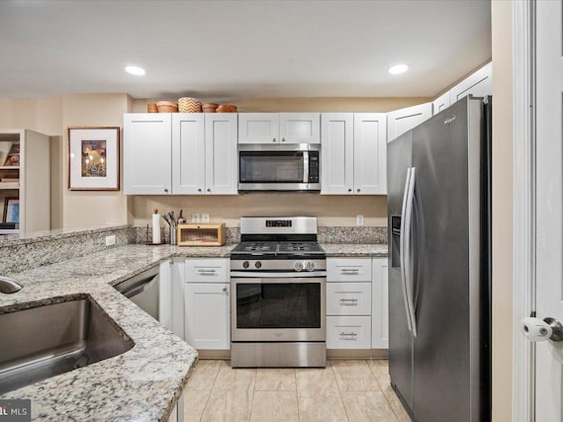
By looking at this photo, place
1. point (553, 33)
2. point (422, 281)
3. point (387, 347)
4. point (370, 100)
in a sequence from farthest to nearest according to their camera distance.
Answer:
1. point (370, 100)
2. point (387, 347)
3. point (422, 281)
4. point (553, 33)

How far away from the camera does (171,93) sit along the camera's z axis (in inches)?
121

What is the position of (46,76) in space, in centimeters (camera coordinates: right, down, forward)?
(-208, -119, 270)

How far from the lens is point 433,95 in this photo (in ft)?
10.2

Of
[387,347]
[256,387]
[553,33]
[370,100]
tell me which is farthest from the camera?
[370,100]

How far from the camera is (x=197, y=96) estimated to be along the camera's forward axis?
10.3 feet

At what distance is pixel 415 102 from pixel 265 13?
2008mm

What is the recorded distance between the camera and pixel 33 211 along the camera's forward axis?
306cm

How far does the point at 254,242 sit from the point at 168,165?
3.65 ft

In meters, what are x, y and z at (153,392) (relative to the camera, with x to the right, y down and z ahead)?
(-0.23, 0.33, 0.56)

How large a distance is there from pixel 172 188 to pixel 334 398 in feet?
7.28

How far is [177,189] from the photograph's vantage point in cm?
294

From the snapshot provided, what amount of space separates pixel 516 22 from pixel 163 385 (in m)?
1.40

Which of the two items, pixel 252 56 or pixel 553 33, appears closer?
pixel 553 33

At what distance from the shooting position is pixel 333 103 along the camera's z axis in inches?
125

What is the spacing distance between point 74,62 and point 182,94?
3.03 feet

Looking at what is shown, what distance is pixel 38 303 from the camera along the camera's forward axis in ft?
3.75

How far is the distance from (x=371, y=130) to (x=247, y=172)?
1.22 metres

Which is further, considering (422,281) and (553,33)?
(422,281)

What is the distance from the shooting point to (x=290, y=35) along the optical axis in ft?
6.65

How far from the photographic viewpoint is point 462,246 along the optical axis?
4.08 ft

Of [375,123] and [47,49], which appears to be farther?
[375,123]

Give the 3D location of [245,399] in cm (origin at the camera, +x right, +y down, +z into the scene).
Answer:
(-24, 127, 207)
